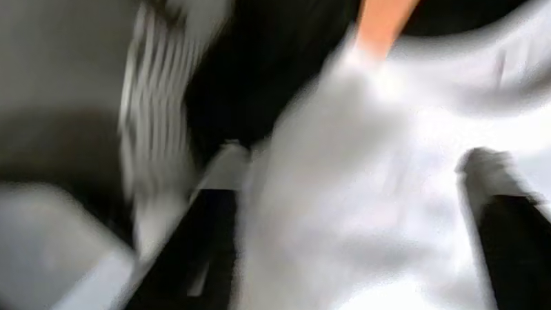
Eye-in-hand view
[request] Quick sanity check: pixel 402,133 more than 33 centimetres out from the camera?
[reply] Nope
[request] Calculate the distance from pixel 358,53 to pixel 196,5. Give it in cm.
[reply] 9.3 centimetres
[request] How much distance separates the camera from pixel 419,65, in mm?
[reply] 247 millimetres
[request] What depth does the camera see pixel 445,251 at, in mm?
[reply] 236 millimetres
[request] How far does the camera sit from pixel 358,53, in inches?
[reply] 9.4 inches
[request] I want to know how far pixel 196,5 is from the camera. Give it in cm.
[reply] 25.6 centimetres
